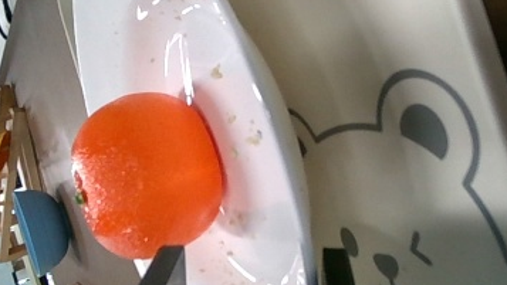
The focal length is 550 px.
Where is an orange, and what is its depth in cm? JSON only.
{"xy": [146, 163], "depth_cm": 22.2}
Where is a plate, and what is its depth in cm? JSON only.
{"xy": [159, 29], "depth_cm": 25.0}
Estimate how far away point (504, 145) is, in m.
0.120
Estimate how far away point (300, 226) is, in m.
0.148
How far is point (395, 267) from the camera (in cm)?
17.6
